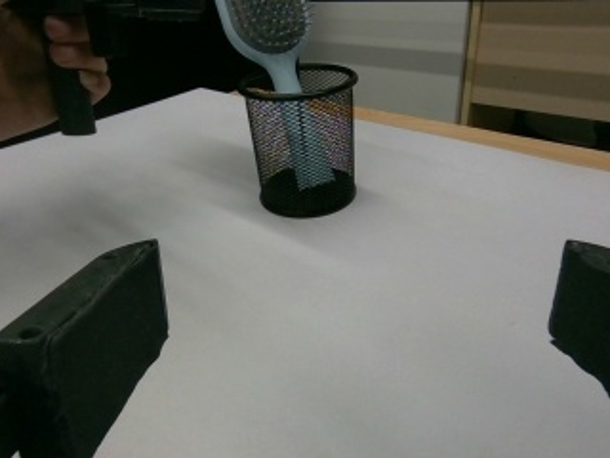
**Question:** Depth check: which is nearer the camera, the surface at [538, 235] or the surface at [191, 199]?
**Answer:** The surface at [538, 235]

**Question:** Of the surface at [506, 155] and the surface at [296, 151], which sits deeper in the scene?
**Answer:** The surface at [506, 155]

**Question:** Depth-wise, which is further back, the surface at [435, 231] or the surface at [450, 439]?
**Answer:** The surface at [435, 231]

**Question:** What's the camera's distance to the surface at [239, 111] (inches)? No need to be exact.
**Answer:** 23 inches

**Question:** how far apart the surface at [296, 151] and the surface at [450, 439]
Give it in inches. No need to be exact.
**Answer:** 8 inches

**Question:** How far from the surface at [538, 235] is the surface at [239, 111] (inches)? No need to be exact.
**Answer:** 17 inches

